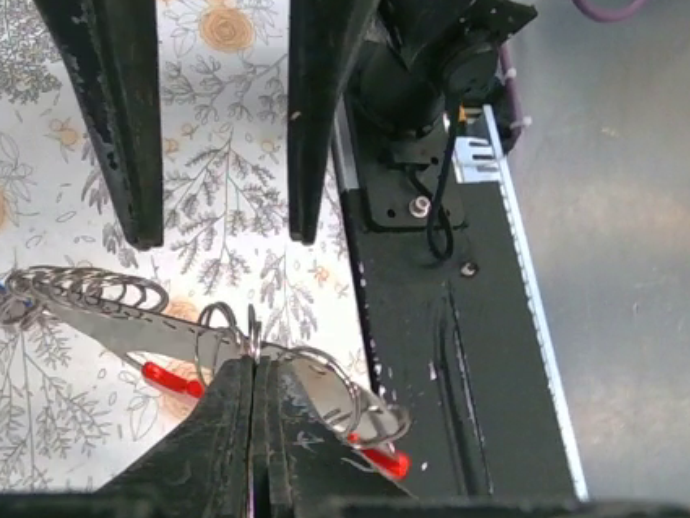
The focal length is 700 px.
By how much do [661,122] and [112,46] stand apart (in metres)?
0.574

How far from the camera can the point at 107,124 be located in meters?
0.117

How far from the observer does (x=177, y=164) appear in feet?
1.467

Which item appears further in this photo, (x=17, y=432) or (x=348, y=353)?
(x=348, y=353)

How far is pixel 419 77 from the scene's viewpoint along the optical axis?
1.405 feet

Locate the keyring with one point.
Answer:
(116, 317)

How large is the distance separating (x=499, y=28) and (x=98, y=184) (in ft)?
0.829

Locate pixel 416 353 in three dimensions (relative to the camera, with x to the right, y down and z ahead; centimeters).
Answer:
(4.4, 6.0, 45.1)

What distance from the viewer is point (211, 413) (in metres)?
0.106

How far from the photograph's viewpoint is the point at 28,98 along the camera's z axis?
16.95 inches

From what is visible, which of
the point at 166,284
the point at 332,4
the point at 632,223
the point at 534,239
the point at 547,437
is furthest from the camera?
the point at 632,223

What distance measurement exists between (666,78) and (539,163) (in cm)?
16.8

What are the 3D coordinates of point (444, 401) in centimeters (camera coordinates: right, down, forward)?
(6.1, 9.0, 44.4)

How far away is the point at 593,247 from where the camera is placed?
528 mm

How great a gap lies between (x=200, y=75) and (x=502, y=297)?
10.08 inches

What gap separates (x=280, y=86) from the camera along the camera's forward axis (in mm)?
495

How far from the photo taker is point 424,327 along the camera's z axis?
459 mm

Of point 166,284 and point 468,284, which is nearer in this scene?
point 166,284
